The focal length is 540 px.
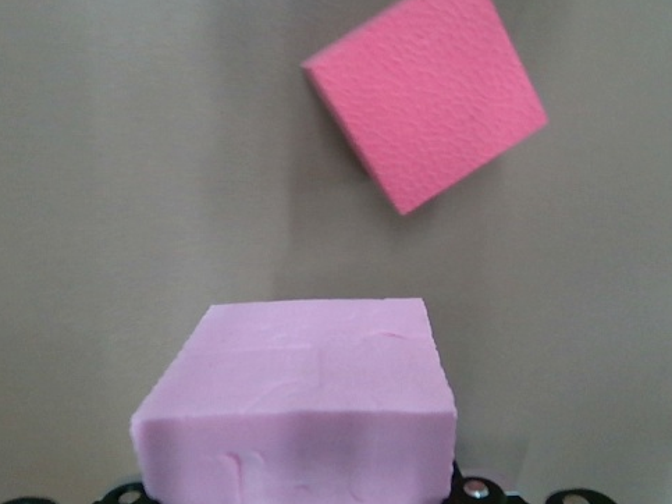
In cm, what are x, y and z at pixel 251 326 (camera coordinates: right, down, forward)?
(-2.2, 1.9, 13.8)

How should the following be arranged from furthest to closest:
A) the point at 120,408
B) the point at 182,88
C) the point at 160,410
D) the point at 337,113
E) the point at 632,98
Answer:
the point at 120,408, the point at 632,98, the point at 182,88, the point at 337,113, the point at 160,410

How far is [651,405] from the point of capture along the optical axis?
0.293 meters

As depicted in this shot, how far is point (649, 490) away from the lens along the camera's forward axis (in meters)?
0.312

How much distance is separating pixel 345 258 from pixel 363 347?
0.125 meters

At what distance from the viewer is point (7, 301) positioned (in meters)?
0.236

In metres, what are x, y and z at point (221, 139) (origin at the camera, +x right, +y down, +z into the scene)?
(-0.047, -0.047, 0.225)

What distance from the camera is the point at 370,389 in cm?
10.7

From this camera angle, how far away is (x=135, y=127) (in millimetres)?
219

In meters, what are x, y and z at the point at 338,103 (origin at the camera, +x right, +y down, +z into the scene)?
(0.001, -0.046, 0.167)

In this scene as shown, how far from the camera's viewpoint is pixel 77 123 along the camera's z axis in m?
0.217

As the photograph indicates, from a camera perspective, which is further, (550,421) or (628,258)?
(550,421)

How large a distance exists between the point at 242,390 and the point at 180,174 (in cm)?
14.1

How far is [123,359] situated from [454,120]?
182 mm

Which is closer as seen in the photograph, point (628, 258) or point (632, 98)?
point (632, 98)

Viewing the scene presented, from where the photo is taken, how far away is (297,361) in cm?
11.9

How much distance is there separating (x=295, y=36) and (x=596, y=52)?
0.131 metres

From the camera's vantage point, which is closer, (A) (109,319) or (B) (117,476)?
(A) (109,319)

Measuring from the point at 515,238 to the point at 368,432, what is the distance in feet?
0.577

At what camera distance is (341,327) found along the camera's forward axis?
13.4 cm

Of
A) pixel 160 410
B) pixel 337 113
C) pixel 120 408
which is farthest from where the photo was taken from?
pixel 120 408

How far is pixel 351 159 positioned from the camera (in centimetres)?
23.3

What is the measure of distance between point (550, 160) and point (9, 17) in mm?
229
